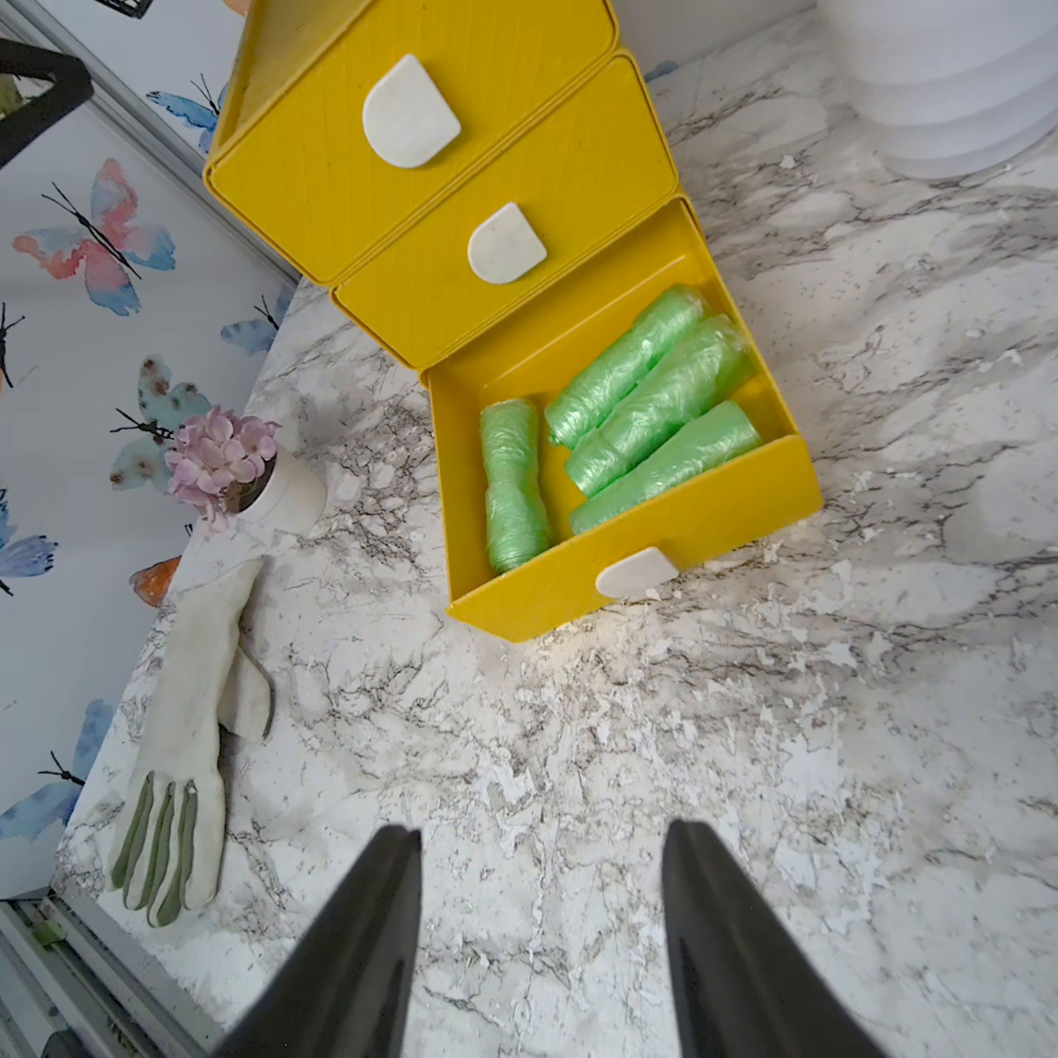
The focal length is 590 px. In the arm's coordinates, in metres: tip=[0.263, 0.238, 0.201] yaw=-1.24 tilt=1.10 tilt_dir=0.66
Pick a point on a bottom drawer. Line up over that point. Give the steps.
Bottom drawer: pixel (536, 596)
Where the gripper would land: (787, 890)
Error right in the picture: about -0.090 m
Error up in the picture: about 0.123 m
Picture right, in the arm's axes = (cos(yaw), sin(yaw)) = (cos(-1.24), sin(-1.24)) = (0.325, -0.946)
Picture up, in the arm's axes = (-sin(yaw), cos(yaw)) = (0.946, 0.325)
Move = error right * picture right + error up * picture up = -0.090 * (0.325, -0.946) + 0.123 * (0.946, 0.325) = (0.087, 0.125) m
Target = tip + move = (0.263, 0.238) + (0.087, 0.125) = (0.350, 0.363) m
Length of the move = sqrt(0.087^2 + 0.125^2) = 0.152 m
Lined up before the move (within 0.02 m)? 0.152 >= 0.02, so no
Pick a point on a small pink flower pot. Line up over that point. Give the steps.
Small pink flower pot: pixel (225, 458)
Where the gripper would land: (787, 890)
Error right in the picture: about -0.329 m
Error up in the picture: about 0.259 m
Picture right, in the arm's axes = (cos(yaw), sin(yaw)) = (cos(-1.24), sin(-1.24)) = (0.325, -0.946)
Picture up, in the arm's axes = (-sin(yaw), cos(yaw)) = (0.946, 0.325)
Move = error right * picture right + error up * picture up = -0.329 * (0.325, -0.946) + 0.259 * (0.946, 0.325) = (0.138, 0.395) m
Target = tip + move = (0.263, 0.238) + (0.138, 0.395) = (0.401, 0.633) m
Length of the move = sqrt(0.138^2 + 0.395^2) = 0.418 m
Lined up before the move (within 0.02 m)? 0.418 >= 0.02, so no
